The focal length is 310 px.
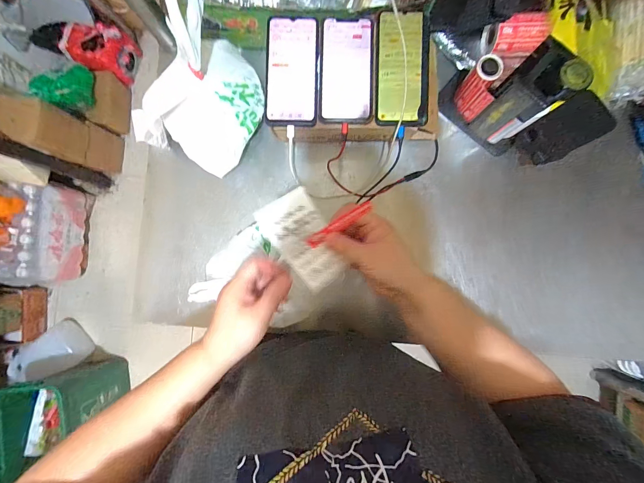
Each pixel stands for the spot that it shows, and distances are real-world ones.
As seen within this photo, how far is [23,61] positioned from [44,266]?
727mm

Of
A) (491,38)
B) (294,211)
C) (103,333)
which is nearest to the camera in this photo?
(294,211)

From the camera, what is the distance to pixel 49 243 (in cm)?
112.3

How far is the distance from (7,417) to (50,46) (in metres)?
1.274

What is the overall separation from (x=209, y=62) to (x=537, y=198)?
59.4 centimetres

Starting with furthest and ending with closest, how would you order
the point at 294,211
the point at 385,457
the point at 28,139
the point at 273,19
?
1. the point at 28,139
2. the point at 273,19
3. the point at 294,211
4. the point at 385,457

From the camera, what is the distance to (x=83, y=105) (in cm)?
115.4

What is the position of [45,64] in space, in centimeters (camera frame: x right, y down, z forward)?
(-101.7, -64.9, 114.6)

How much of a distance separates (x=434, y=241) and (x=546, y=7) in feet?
1.329

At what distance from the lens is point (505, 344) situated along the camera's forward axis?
32.7 centimetres

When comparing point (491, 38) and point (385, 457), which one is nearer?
point (385, 457)

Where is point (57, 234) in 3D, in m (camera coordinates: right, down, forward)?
(-0.983, -0.024, 1.158)

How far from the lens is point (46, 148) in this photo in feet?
3.265

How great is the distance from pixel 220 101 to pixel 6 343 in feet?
4.626

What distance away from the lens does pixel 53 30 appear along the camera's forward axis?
44.02 inches

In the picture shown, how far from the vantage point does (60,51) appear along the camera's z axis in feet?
3.793

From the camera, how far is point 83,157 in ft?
3.621

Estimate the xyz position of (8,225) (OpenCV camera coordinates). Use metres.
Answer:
(-1.035, -0.053, 1.028)

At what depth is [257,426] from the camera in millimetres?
245

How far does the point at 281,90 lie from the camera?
45.6 centimetres

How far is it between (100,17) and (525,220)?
1546 mm

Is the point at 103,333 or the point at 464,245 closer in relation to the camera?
the point at 464,245

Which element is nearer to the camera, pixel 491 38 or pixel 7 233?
pixel 491 38
